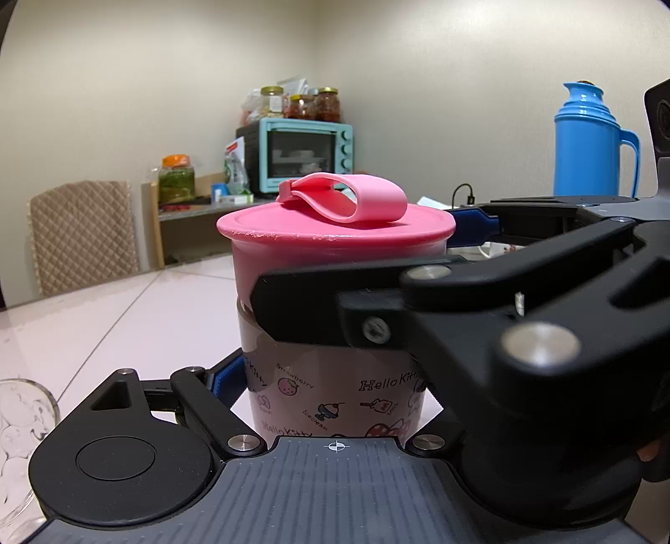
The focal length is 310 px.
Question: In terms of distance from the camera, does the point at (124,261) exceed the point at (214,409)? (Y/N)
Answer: Y.

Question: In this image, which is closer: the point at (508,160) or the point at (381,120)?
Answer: point at (508,160)

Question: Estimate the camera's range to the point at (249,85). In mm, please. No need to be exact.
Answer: 1183

